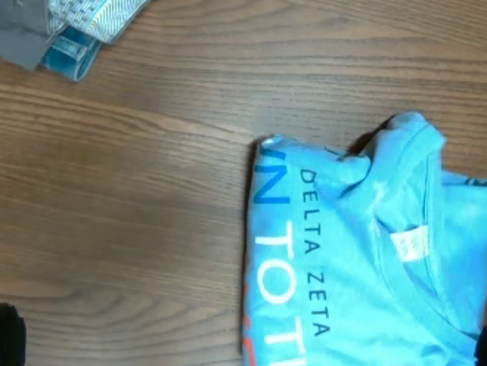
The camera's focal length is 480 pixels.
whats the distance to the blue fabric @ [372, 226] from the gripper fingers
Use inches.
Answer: 13.2 inches
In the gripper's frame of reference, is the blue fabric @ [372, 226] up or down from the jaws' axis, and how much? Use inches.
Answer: down: 6.3 inches
